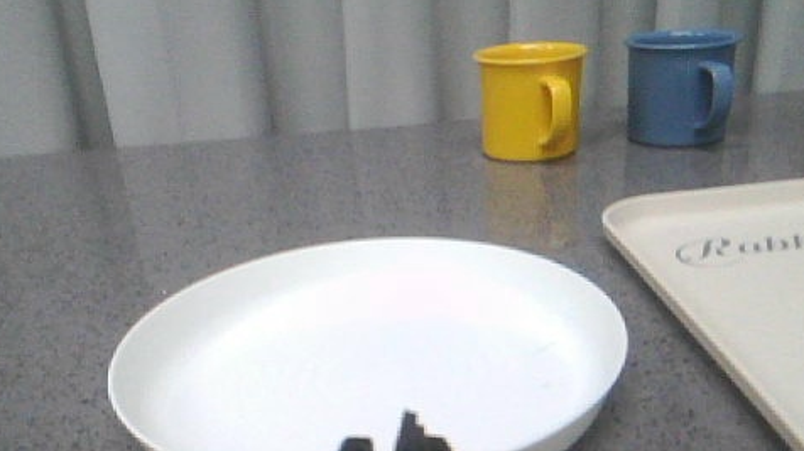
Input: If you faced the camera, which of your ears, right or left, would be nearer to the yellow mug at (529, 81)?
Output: Left.
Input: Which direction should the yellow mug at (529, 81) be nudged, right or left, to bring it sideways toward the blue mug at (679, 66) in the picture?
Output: Right.
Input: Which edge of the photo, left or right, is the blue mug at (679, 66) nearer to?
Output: Right.
